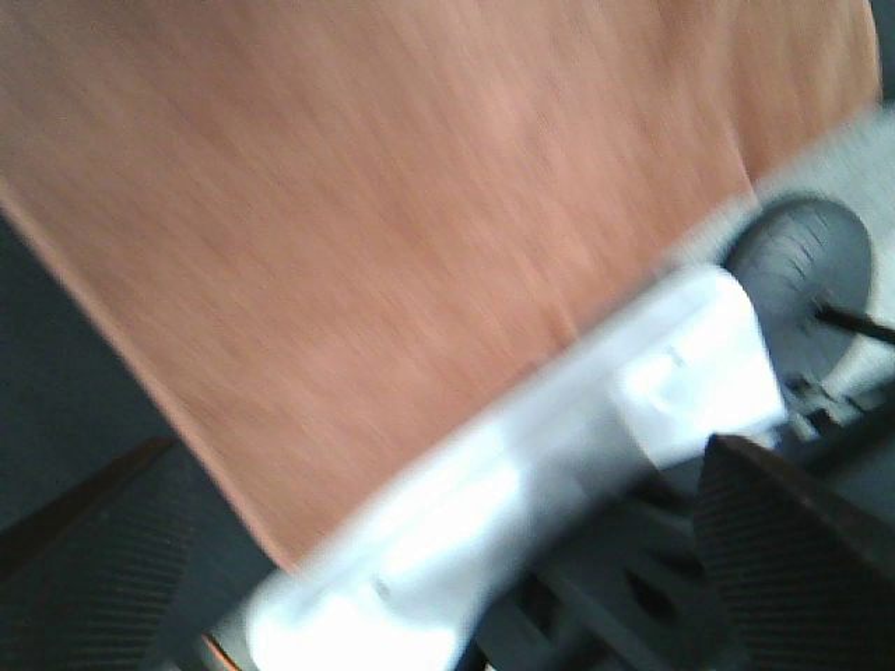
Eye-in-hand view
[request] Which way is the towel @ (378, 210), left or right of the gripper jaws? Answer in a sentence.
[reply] To grasp the towel @ (378, 210), the jaws have to slide left.
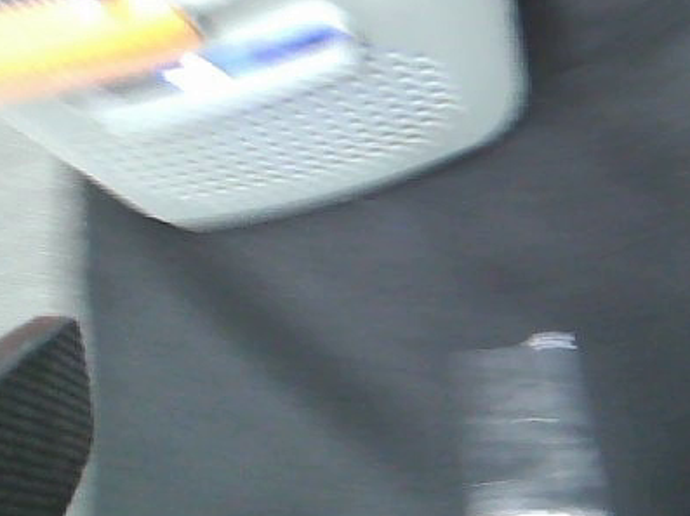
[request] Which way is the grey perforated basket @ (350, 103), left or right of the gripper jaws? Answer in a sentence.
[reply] To grasp the grey perforated basket @ (350, 103), the jaws have to slide left.
